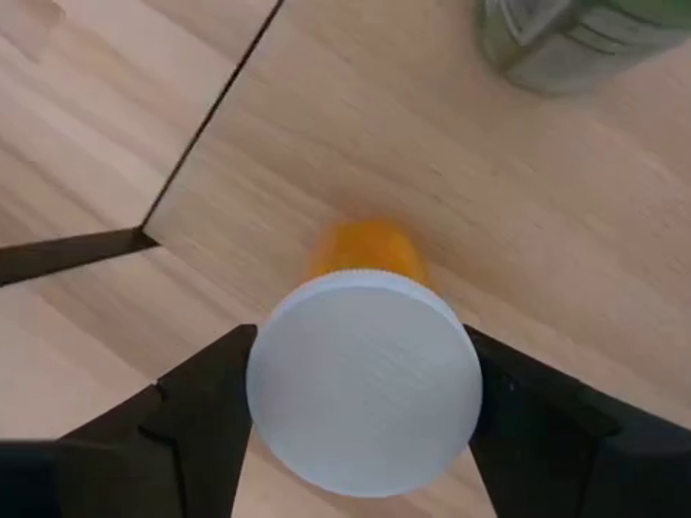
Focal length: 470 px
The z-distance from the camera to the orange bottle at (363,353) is 86 mm.
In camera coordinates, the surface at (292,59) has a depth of 154 mm.
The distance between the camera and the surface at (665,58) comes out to 147 mm.
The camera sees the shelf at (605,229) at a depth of 156 mm.
